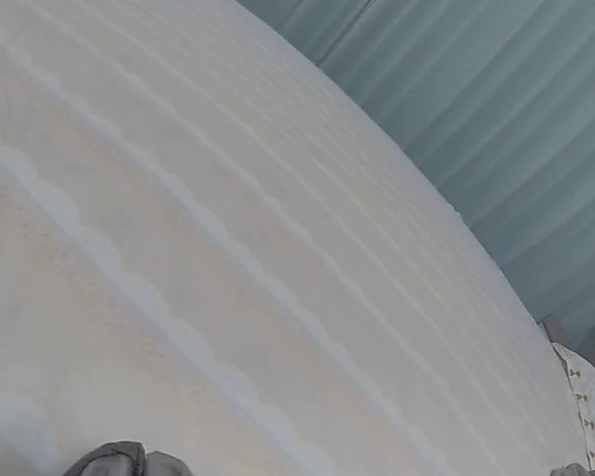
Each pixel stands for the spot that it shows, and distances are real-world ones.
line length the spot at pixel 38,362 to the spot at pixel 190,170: 16.5 cm
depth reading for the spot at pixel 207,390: 14.8 cm
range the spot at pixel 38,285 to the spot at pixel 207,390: 8.1 cm
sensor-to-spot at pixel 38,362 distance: 10.0 cm
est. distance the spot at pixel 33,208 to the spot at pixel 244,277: 11.7 cm
